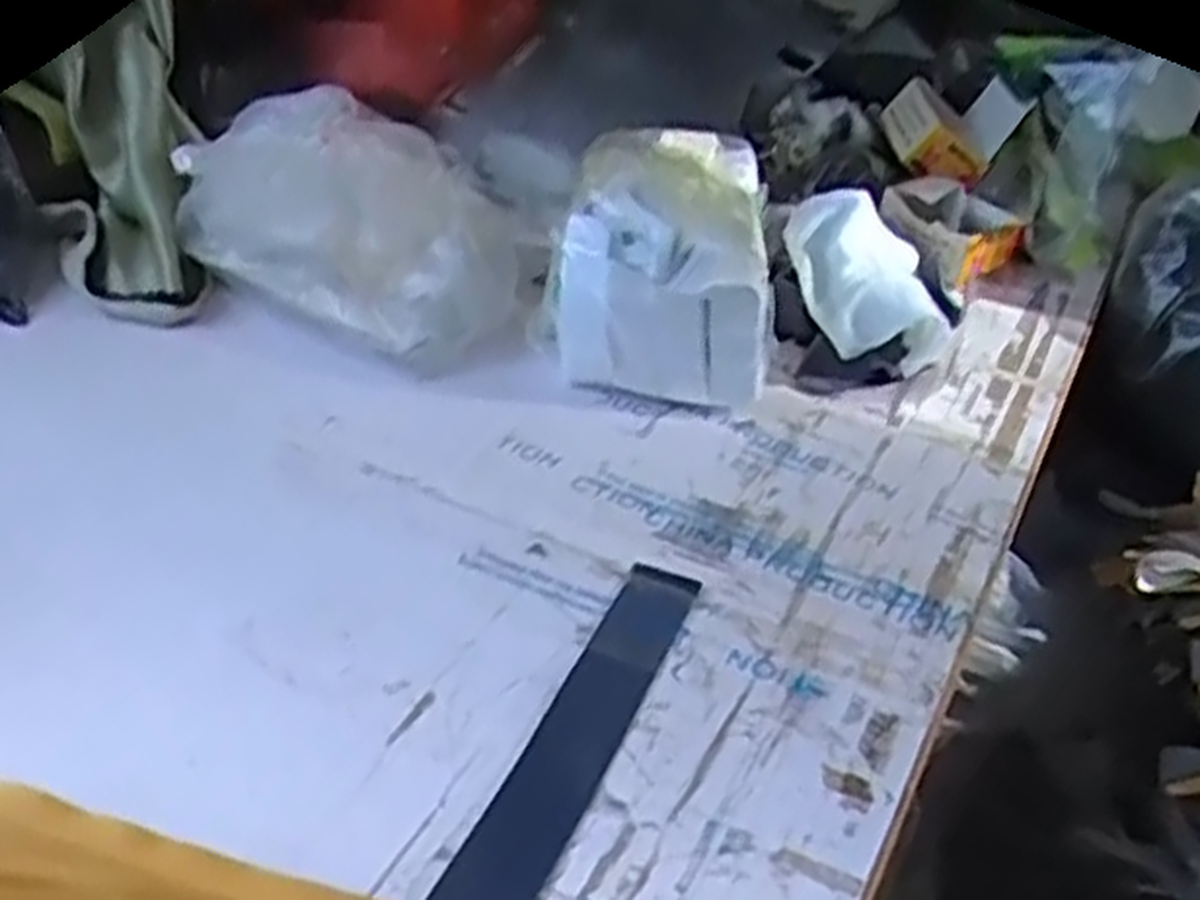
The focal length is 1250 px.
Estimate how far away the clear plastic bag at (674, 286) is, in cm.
83.3
